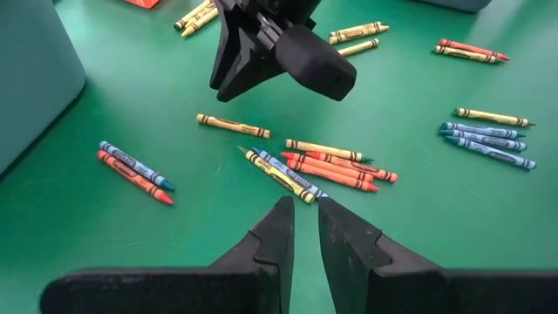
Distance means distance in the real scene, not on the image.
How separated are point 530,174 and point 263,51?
30.0 centimetres

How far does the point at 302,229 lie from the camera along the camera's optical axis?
0.821 ft

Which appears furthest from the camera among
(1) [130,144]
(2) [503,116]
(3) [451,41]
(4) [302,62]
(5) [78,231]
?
(3) [451,41]

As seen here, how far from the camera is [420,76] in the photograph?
0.352 meters

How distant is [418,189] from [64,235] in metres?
0.323

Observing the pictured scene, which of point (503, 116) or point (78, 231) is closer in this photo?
point (78, 231)

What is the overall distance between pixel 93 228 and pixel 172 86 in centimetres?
16.9

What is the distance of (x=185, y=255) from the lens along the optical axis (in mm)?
235

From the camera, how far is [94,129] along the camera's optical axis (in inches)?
11.37

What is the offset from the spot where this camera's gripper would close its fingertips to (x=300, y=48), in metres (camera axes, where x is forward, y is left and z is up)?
(0.071, -0.002, 0.090)

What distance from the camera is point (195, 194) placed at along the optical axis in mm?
261

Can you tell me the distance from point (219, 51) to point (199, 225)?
0.520 feet

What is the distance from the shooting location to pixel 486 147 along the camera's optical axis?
0.298 meters

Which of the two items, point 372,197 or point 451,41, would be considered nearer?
point 372,197

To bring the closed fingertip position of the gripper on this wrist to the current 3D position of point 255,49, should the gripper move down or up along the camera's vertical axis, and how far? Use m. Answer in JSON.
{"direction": "up", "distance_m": 0.107}

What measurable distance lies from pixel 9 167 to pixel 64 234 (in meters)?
0.095

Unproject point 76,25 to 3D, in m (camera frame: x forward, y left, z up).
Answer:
(0.362, 0.266, 0.174)

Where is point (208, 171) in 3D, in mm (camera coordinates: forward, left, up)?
(273, 70, -11)

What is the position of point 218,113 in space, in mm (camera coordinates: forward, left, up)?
(307, 69, 50)

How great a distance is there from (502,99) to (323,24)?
0.245 meters

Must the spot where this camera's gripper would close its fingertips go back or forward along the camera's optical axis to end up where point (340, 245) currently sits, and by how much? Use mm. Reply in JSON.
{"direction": "back", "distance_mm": 31}

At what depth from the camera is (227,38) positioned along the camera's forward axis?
0.249m

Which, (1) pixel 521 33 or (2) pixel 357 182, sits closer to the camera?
(2) pixel 357 182

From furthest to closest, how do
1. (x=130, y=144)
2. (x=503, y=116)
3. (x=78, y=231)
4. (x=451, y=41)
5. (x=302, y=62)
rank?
(x=451, y=41) > (x=503, y=116) > (x=130, y=144) > (x=78, y=231) > (x=302, y=62)

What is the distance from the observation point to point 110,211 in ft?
0.817

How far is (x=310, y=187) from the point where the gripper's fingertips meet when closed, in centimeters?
15.6

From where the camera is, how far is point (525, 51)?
387 millimetres
